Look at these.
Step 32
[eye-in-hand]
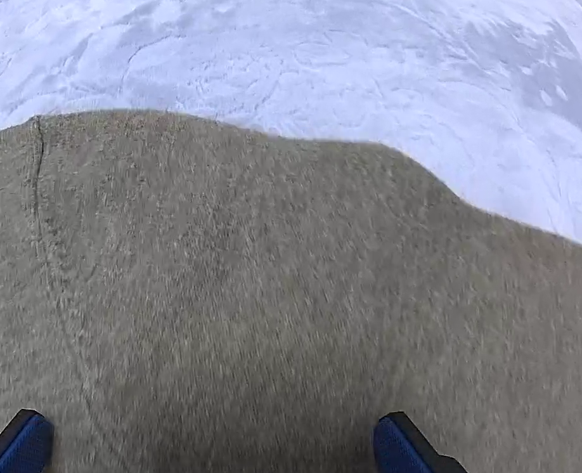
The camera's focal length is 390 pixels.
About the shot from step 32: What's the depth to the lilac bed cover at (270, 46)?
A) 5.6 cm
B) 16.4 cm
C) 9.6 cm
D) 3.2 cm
B
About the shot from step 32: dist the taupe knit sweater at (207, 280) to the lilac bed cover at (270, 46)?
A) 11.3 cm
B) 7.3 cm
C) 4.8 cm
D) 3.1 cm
A
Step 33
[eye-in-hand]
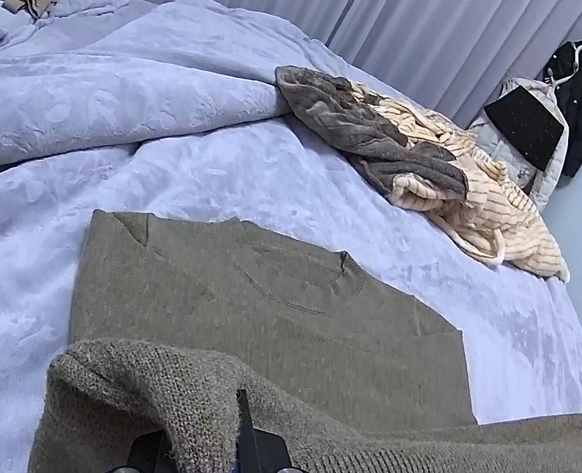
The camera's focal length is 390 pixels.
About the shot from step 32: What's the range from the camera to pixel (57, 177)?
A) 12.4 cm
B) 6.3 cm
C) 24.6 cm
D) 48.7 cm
A
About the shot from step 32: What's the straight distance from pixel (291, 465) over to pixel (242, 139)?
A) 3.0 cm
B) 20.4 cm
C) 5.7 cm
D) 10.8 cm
D
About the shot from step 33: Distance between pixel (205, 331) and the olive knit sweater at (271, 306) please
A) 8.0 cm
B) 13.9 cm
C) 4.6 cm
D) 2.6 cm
A
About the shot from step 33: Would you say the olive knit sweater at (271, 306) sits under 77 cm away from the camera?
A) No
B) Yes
B
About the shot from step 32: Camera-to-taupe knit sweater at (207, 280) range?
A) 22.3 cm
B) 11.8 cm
B
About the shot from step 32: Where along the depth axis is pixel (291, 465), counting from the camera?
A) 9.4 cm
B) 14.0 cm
A
